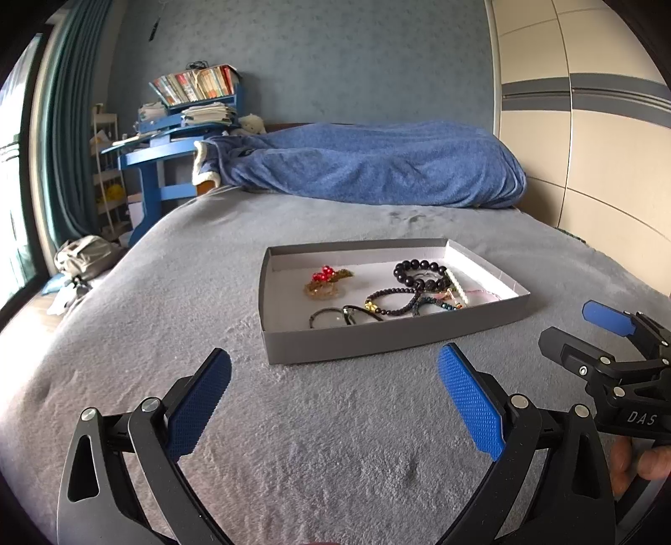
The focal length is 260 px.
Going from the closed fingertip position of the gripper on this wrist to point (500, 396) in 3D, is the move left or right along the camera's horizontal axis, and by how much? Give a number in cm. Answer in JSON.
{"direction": "right", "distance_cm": 5.6}

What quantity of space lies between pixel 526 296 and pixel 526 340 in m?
0.050

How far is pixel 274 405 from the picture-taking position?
166 millimetres

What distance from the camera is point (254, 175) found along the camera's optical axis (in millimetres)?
874

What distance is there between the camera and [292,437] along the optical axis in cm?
14.3

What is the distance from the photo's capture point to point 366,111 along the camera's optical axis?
4.864 feet

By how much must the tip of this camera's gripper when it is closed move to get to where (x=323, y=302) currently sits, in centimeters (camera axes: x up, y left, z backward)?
(0.6, 1.4, -15.8)

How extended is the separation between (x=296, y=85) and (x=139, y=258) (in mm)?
1590

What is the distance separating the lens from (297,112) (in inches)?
56.89

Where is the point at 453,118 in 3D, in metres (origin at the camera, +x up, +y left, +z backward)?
(1.191, -0.887, -1.526)

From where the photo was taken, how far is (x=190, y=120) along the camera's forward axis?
3.064ft

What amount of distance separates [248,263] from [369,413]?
294 millimetres

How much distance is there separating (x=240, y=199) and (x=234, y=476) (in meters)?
0.805

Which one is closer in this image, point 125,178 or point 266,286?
point 266,286

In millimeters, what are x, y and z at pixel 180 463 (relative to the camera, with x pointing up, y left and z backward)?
(-119, 99, -109)

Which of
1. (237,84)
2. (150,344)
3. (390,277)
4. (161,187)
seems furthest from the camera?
(161,187)

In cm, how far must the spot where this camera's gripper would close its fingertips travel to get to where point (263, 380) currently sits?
9.1

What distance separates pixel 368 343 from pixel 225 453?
0.138m

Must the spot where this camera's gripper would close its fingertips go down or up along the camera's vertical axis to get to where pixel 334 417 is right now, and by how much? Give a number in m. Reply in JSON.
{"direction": "down", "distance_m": 0.062}

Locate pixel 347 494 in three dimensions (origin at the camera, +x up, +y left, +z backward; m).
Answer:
(-0.123, -0.006, -0.108)

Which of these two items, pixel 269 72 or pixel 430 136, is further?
pixel 269 72

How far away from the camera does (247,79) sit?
128.7cm

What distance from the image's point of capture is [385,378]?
0.630ft

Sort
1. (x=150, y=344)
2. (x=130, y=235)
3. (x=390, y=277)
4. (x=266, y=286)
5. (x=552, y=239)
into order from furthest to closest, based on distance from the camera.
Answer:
(x=130, y=235), (x=552, y=239), (x=390, y=277), (x=266, y=286), (x=150, y=344)

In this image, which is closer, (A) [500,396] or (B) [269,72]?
(A) [500,396]

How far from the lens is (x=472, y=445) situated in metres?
0.129

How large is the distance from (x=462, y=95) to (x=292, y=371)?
216.6cm
